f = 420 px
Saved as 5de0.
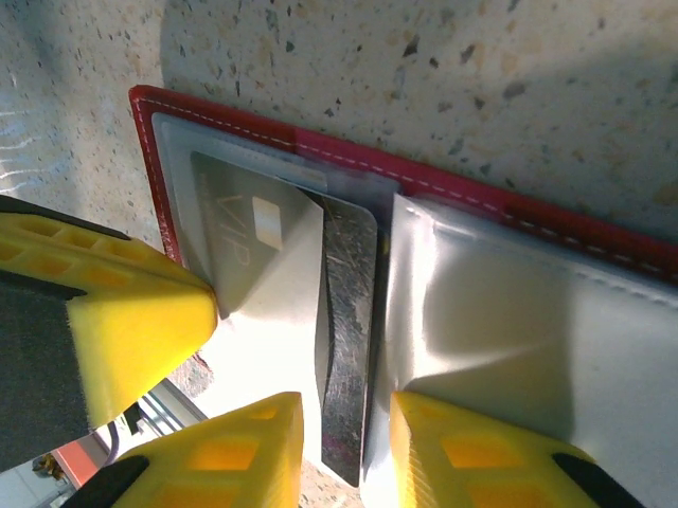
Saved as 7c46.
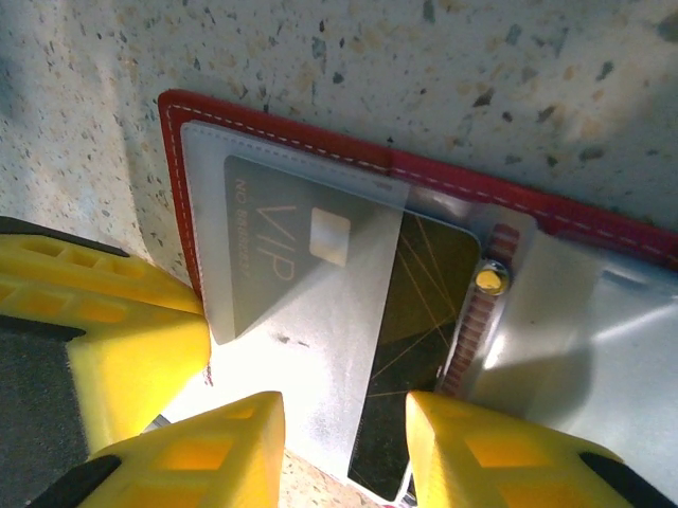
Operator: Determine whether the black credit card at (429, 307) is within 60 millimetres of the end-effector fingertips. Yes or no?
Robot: yes
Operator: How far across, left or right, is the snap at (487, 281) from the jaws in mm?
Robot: 23 millimetres right
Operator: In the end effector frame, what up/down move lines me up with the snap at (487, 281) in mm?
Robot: 38 millimetres up
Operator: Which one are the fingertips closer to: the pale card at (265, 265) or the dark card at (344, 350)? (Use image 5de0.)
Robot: the dark card
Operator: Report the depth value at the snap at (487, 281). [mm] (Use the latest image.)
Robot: 70 millimetres
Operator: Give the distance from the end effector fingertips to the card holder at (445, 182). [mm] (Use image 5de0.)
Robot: 56 millimetres
